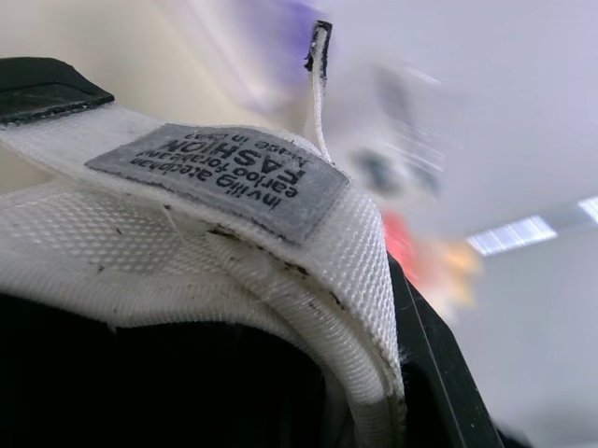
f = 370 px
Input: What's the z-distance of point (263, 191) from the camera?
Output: around 61 millimetres
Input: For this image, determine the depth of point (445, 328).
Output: around 66 millimetres
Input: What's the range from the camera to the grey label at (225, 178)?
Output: around 63 millimetres
